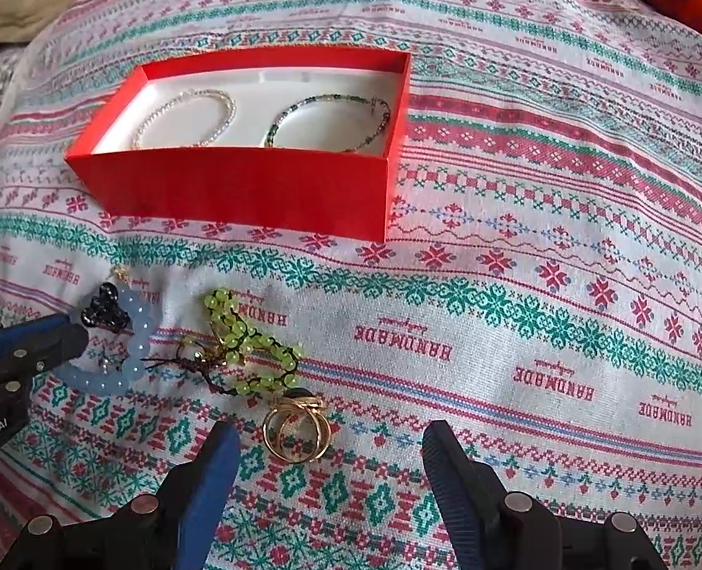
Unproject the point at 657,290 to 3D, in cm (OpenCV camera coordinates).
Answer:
(18.4, -0.4, 17.4)

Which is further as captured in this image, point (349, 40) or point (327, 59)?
point (349, 40)

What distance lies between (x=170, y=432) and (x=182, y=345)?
4.5 cm

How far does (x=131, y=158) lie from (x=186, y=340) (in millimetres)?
103

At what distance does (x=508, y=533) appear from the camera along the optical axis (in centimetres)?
6.3

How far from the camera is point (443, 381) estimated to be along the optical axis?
16.1cm

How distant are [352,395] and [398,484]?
0.044 metres

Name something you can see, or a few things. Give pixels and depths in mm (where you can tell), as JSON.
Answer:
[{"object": "patterned cloth", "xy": [561, 316], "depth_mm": 168}, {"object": "gold rings", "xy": [296, 427]}]

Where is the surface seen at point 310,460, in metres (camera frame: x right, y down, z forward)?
(-0.017, 0.074, 0.148)

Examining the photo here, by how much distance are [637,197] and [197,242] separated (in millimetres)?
285

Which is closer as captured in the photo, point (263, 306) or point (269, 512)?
point (269, 512)

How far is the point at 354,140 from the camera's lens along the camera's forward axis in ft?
0.589

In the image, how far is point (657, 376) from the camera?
0.155 meters

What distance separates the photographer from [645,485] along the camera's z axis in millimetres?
129

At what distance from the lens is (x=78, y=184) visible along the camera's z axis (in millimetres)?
225

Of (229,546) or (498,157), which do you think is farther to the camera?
(498,157)

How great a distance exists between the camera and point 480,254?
186 mm

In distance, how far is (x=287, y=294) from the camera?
0.178m
